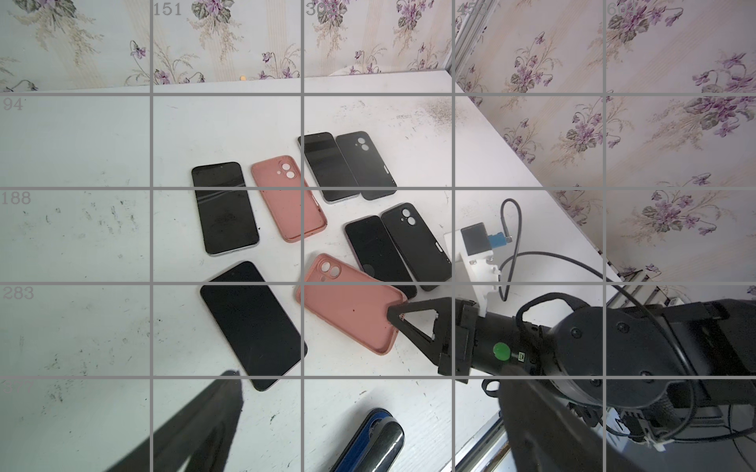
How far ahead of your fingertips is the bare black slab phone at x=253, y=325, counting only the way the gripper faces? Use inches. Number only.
7.6

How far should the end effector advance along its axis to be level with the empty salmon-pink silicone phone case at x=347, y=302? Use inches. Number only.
9.2

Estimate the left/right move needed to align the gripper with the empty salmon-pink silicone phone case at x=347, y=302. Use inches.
1.2 to the left

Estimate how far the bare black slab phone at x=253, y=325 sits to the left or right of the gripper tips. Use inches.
5.8 to the left

